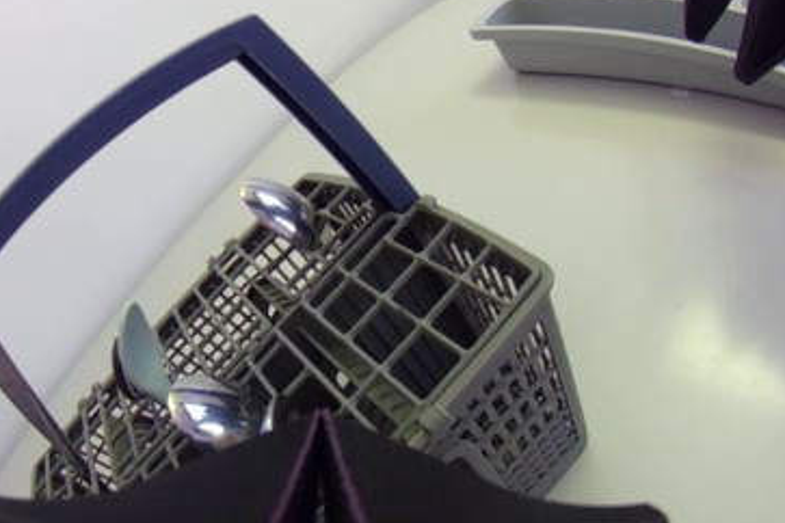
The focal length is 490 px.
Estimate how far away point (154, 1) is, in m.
0.503
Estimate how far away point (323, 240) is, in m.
0.189
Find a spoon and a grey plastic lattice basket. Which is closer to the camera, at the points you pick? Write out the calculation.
Spoon: at (286, 212), depth: about 18.2 cm
Grey plastic lattice basket: at (424, 286), depth: about 15.0 cm
Compare the depths: 15.0 < 18.2
Answer: grey plastic lattice basket
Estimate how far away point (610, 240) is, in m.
0.248
